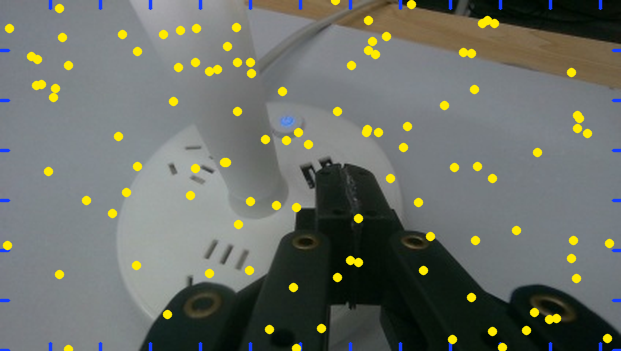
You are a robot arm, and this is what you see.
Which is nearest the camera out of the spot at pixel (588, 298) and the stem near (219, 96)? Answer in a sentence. It looks like the stem near (219, 96) is nearer.
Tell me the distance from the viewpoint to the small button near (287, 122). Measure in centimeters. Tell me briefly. Roughly 15.1 centimetres.
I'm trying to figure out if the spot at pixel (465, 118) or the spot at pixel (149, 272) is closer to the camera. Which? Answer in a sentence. The spot at pixel (149, 272) is the nearer one.
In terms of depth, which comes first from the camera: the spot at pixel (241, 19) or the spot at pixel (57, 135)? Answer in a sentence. The spot at pixel (241, 19) is the nearer one.
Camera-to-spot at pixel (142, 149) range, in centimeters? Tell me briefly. Estimated at 18.9 centimetres.
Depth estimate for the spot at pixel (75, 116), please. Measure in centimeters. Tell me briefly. 21.1 centimetres from the camera.
